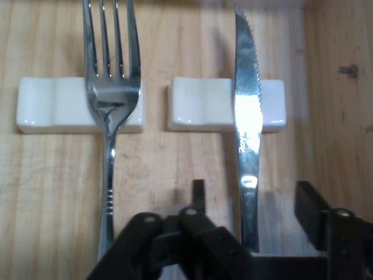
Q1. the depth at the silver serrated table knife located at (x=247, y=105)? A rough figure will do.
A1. around 22 cm

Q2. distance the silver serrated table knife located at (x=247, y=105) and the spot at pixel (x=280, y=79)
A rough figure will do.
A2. around 4 cm

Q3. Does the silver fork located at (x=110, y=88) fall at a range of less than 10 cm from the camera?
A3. no

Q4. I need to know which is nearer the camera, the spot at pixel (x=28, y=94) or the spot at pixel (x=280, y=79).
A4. the spot at pixel (x=28, y=94)

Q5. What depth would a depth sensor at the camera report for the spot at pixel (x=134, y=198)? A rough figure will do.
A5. around 22 cm

